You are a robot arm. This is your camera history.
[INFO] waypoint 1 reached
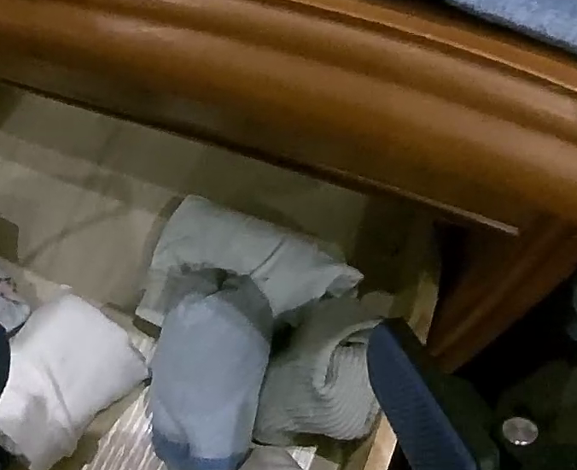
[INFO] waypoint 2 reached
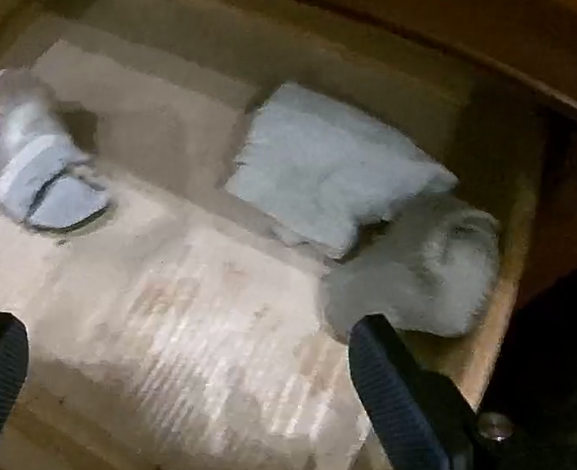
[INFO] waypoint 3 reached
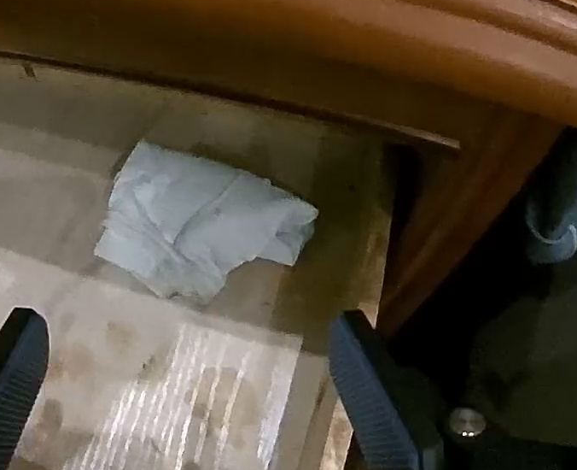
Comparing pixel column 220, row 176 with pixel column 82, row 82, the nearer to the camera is pixel column 220, row 176.
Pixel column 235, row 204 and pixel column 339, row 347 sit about 16.9 cm from each other.
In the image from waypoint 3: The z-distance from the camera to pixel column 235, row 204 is 27.2 cm.
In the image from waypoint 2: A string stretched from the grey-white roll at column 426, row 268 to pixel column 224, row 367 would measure 11.4 cm.
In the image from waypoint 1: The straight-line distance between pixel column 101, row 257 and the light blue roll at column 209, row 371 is 12.6 cm.
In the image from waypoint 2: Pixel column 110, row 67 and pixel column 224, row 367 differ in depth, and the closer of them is pixel column 224, row 367.
